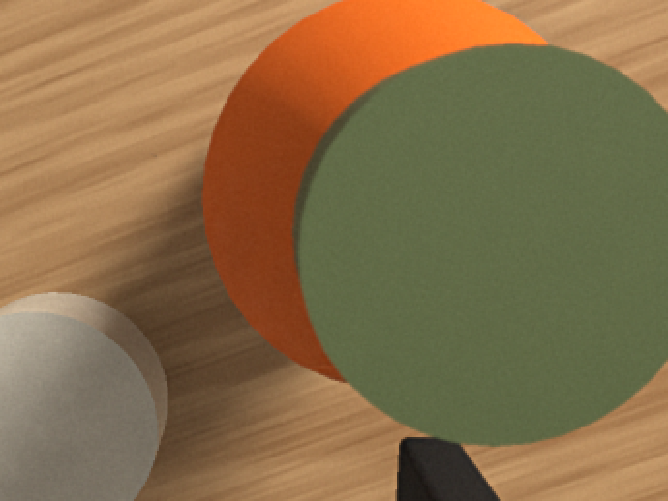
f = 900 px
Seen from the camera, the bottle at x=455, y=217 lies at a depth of sixty-eight millimetres.
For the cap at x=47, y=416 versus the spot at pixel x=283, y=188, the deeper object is the cap at x=47, y=416.
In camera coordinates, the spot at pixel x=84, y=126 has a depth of two hundred sixteen millimetres.
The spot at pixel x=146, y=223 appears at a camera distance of two hundred twenty-one millimetres.
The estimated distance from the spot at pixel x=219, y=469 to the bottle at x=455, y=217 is one hundred seventy-eight millimetres.
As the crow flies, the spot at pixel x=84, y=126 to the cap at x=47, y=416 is seventy millimetres.
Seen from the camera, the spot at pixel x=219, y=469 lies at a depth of two hundred thirty-one millimetres.
